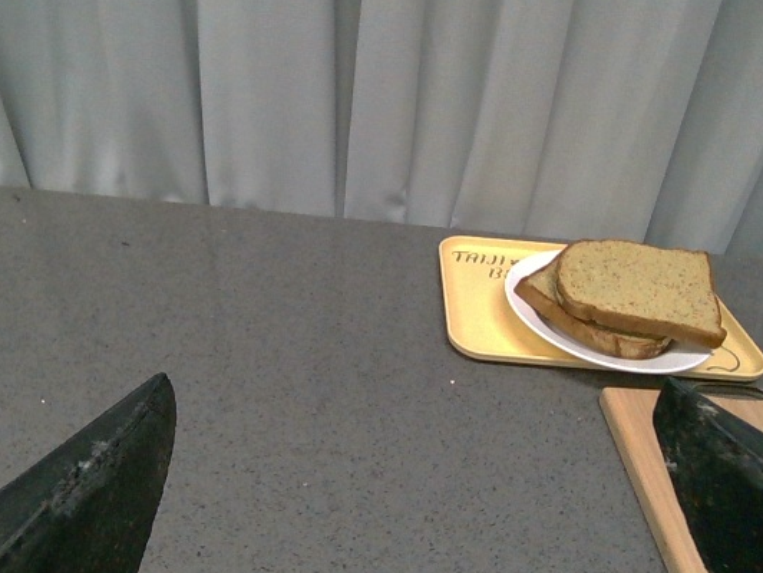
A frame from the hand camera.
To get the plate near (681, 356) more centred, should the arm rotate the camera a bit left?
no

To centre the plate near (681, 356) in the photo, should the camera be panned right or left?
right

